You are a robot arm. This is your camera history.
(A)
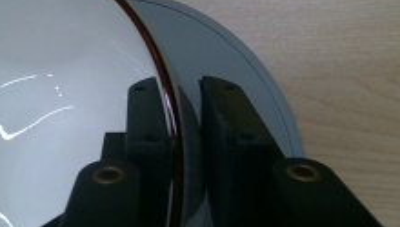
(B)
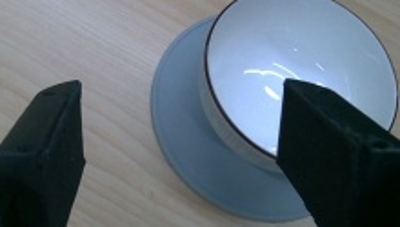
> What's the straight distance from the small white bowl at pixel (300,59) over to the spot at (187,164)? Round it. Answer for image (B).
I get 4 inches.
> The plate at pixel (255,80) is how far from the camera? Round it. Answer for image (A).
Roughly 6 inches.
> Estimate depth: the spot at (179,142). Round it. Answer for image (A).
The camera is 3 inches from the spot at (179,142).
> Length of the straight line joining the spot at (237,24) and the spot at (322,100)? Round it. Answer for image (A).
It's about 2 inches.
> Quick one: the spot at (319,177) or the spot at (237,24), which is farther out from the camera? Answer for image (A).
That's the spot at (237,24).
